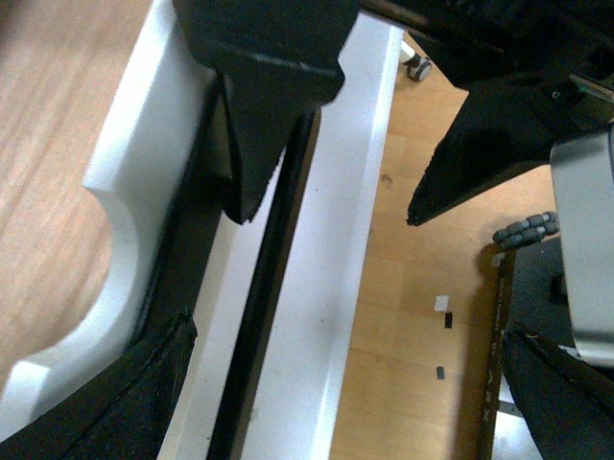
With respect to the gripper tips, the lateral displacement of the drawer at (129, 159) is 4.9 cm to the left.
The remaining forward travel before the fingers are even with the drawer is 0.6 cm.
Along the tool axis, the long black bar handle sits beyond the tool tip by 1.0 cm.
In the photo, the long black bar handle is found to the left of the gripper.
Looking through the wrist camera, the vertical separation between the gripper's forward line and the drawer is 4.1 cm up.
